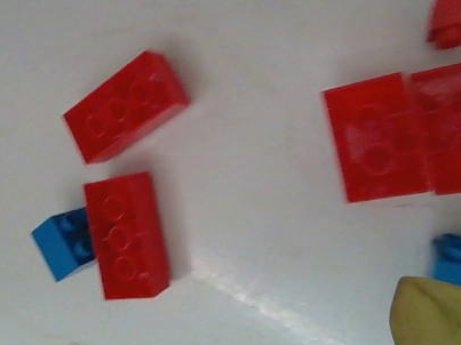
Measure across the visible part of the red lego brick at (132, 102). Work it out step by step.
Real size ~ 6.6 cm
Edge pixels: (76, 142), (174, 73)
Size in the image = sqrt((174 - 76)**2 + (142 - 73)**2) = 120 px
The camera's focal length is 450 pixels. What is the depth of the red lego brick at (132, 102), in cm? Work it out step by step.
Depth = focal length * real size / size in the image = 450 * 6.6 / 120 = 24.8 cm
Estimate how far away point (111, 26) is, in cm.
25.9
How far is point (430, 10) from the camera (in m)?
0.188
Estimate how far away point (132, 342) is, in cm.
26.1
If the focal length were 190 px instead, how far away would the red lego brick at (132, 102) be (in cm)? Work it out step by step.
Depth = focal length * real size / size in the image = 190 * 6.6 / 120 = 10.4 cm
